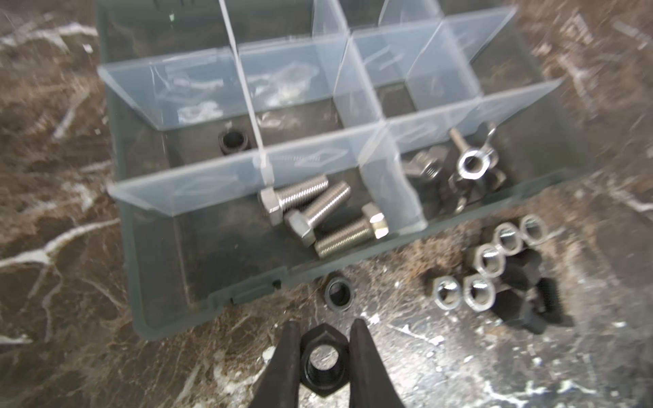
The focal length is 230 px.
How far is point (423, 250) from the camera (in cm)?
18.2
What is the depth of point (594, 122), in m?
0.240
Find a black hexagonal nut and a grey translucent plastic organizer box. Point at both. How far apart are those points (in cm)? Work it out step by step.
Black hexagonal nut: at (522, 275), depth ≈ 16.8 cm
Grey translucent plastic organizer box: at (345, 82), depth ≈ 16.8 cm
Offset in the image plane ≈ 18.5 cm
Depth offset = 16.8 - 16.8 = 0.0 cm
Distance = √(offset in the image plane² + depth offset²) = √(18.5² + 0.0²) = 18.5 cm
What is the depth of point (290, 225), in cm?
14.8
